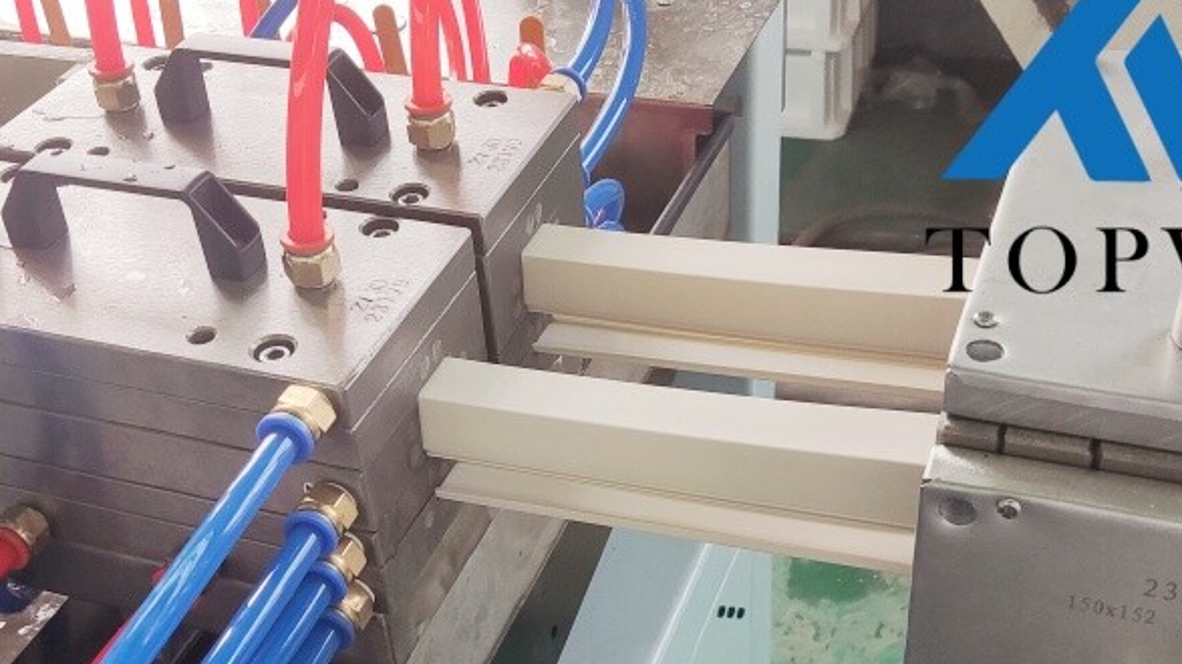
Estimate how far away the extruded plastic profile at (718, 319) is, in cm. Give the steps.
Endpoints: (523, 294), (956, 333)
Actual size ~ 18.6 cm
Size in pixels = sqrt((956 - 523)**2 + (333 - 294)**2) = 435 px
Focal length ~ 1450 px
Distance from the camera = focal length * actual size / size in pixels = 1450 * 18.6 / 435 = 62.0 cm
